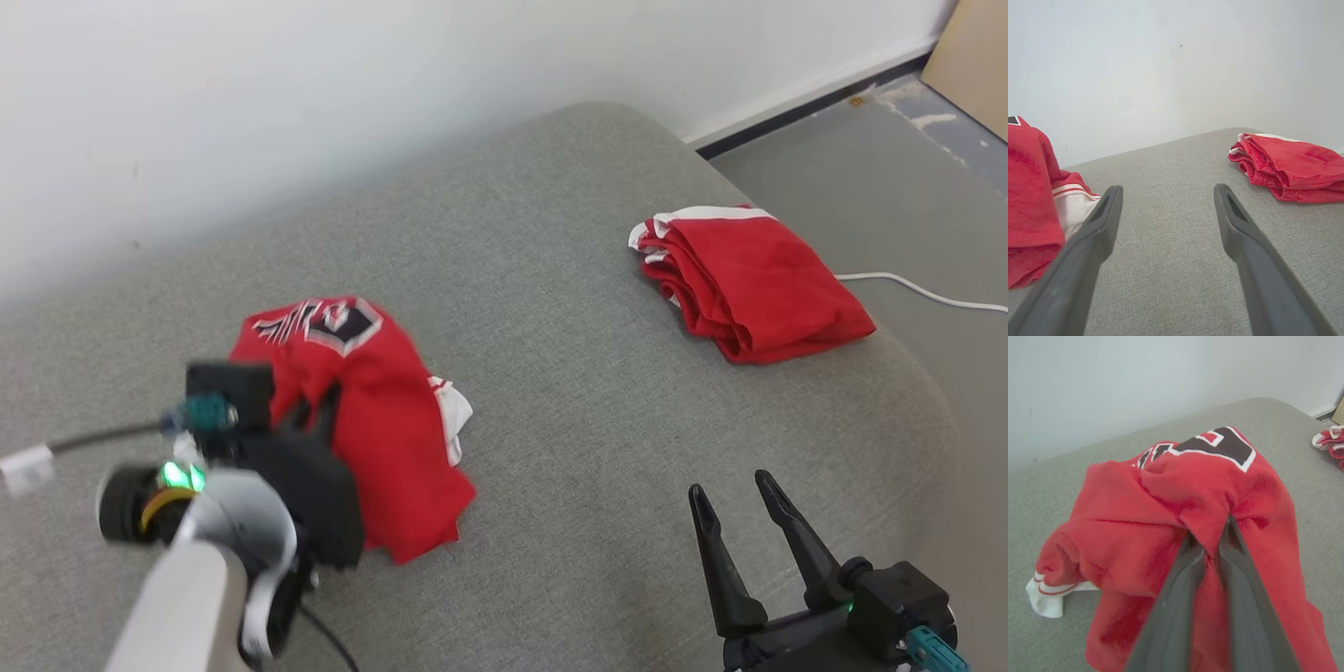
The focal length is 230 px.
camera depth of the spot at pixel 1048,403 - 435 mm.
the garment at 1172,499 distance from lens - 96 mm.
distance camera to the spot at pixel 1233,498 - 95 mm.
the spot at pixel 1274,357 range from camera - 639 mm.
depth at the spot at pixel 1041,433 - 459 mm.
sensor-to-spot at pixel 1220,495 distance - 93 mm.
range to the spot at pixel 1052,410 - 446 mm.
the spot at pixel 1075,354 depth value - 407 mm.
